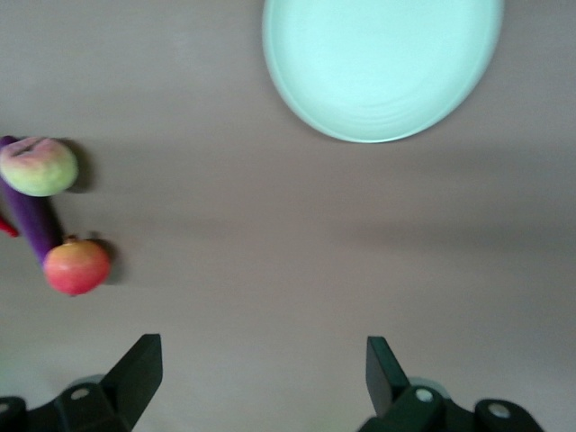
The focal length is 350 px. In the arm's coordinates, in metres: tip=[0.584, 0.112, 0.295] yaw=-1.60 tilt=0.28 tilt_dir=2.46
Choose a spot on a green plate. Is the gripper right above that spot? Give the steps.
Green plate: pixel (382, 63)
Where the gripper would land: (319, 188)
Offset right in the picture ≈ 0.068 m
Offset up in the picture ≈ 0.144 m
Picture right, in the arm's axes = (cos(yaw), sin(yaw)) = (cos(-1.60), sin(-1.60)) = (-0.029, -1.000)
Picture up, in the arm's axes = (-sin(yaw), cos(yaw)) = (1.000, -0.029)
Move = offset right × picture right + offset up × picture up = 0.068 × (-0.029, -1.000) + 0.144 × (1.000, -0.029) = (0.142, -0.072) m
Goal = tip + move = (0.584, 0.112) + (0.142, -0.072) = (0.726, 0.040) m
Distance to move = √(0.142² + (-0.072)²) = 0.159 m
Lined up (within 0.02 m)? 0.159 ≥ 0.02, so no
